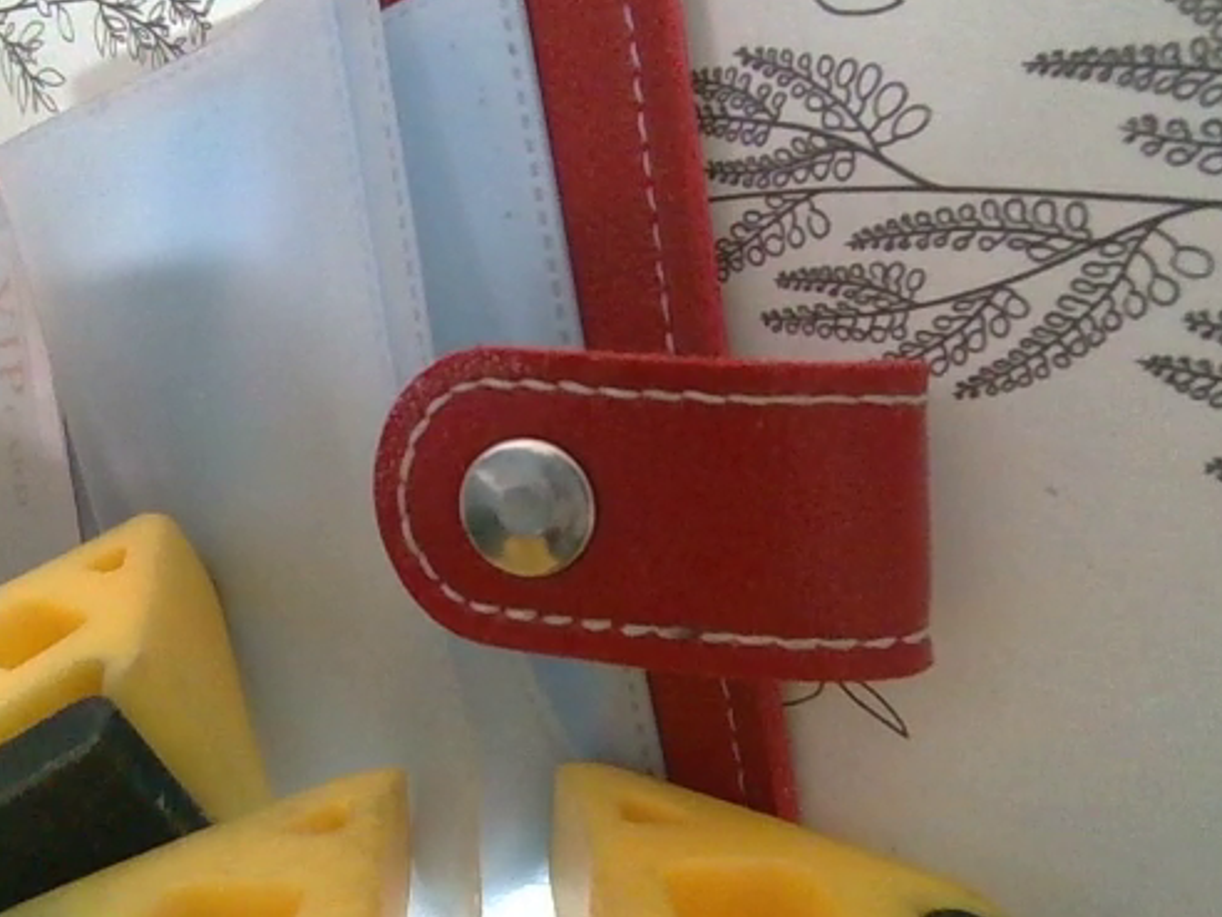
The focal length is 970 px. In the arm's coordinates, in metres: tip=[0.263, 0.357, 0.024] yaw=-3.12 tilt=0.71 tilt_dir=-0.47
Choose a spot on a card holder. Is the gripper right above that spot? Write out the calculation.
Card holder: at (689, 515)
Where the gripper would land: (505, 794)
Gap right in the image ≈ 0.023 m
Gap up in the image ≈ 0.033 m
Image right, in the arm's axes = (cos(yaw), sin(yaw)) = (cos(-3.12), sin(-3.12)) = (-1.000, -0.022)
Image up, in the arm's axes = (-sin(yaw), cos(yaw)) = (0.022, -1.000)
Move = gap right · image right + gap up · image up = 0.023 · (-1.000, -0.022) + 0.033 · (0.022, -1.000) = (-0.022, -0.034) m
Target = tip + move = (0.263, 0.357) + (-0.022, -0.034) = (0.241, 0.323) m
Distance to move = √((-0.022)² + (-0.034)²) = 0.040 m
Lined up (within 0.02 m)? 0.040 ≥ 0.02, so no
